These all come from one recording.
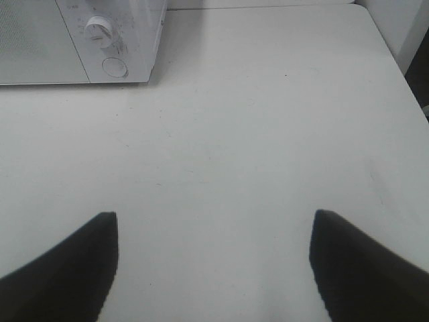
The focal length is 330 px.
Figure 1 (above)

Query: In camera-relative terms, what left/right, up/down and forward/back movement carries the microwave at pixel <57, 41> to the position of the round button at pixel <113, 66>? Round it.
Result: right: 7 cm, down: 3 cm and forward: 3 cm
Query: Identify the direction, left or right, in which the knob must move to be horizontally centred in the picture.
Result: right
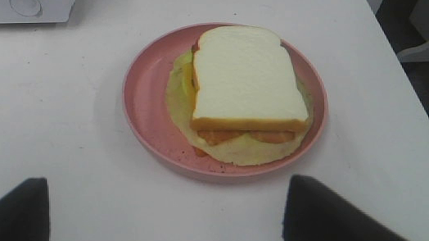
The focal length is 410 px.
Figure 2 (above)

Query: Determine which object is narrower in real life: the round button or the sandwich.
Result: the round button
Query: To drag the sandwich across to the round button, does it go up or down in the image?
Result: up
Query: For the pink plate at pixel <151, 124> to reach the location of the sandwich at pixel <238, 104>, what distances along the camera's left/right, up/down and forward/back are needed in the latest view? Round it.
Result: right: 8 cm, up: 2 cm and back: 5 cm
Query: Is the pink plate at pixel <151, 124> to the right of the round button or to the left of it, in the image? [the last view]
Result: right
